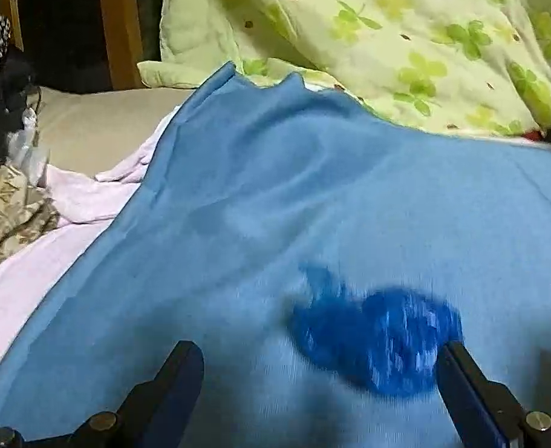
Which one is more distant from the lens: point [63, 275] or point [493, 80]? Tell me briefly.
Farther: point [493, 80]
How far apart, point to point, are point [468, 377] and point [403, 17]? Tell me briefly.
Somewhere around 77.8cm.
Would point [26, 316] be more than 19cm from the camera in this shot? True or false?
true
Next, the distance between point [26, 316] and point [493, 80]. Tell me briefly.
84.2cm
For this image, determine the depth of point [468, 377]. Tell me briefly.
About 8.5cm.
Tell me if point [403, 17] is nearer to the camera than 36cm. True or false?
false
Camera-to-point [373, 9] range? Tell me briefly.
66.1cm.
